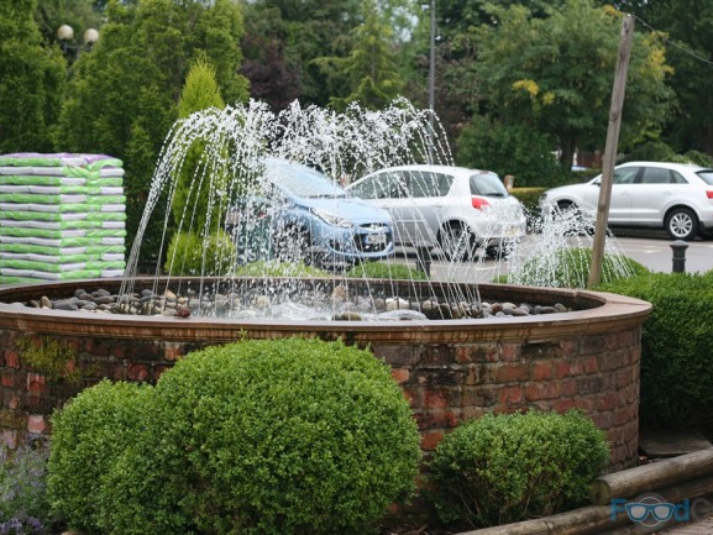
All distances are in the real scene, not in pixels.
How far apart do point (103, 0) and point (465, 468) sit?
57.2 m

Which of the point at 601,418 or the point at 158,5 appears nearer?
the point at 601,418

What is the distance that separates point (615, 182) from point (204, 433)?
24.0 meters

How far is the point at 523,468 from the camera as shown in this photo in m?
5.28

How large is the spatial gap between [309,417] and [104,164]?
11.3 m

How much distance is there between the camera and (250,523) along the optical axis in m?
4.67

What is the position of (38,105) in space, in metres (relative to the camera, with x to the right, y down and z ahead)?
(-5.14, -2.62, 18.28)

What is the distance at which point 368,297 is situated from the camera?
937 cm

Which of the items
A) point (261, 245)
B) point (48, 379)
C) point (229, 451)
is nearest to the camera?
point (229, 451)

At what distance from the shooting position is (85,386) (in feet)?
18.7

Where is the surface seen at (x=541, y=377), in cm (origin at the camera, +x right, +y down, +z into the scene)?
(96, 57, 585)

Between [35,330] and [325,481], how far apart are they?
6.74ft

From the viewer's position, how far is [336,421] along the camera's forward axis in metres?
4.60

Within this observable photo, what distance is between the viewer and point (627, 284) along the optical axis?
8.03 metres

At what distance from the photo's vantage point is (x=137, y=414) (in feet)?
16.5

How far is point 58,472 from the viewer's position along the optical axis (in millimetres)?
5133

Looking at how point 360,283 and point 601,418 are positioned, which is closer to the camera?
point 601,418

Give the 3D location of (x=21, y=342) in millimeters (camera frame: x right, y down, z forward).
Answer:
(-1754, 395, 5911)

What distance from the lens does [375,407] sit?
4746 mm

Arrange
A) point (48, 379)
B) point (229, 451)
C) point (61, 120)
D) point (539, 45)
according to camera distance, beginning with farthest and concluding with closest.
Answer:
point (539, 45), point (61, 120), point (48, 379), point (229, 451)

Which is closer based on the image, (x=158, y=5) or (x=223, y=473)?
(x=223, y=473)

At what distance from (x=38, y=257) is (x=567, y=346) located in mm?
10699

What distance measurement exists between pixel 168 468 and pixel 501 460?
1.53 meters
